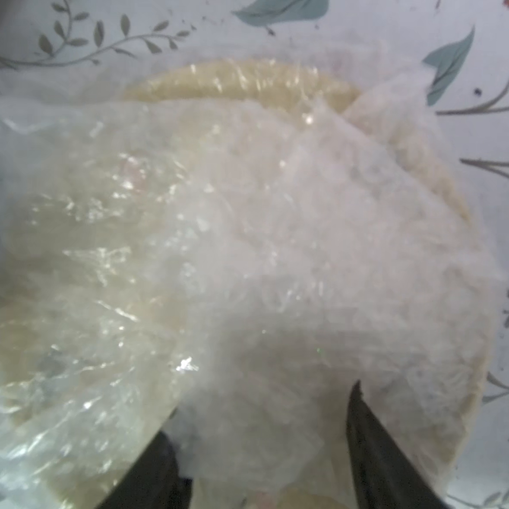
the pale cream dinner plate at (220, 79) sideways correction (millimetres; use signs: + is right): -18
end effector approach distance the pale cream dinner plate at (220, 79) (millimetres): 46
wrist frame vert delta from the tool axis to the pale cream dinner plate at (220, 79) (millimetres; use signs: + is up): 93
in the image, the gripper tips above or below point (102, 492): above
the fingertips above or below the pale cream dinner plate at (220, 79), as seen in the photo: below
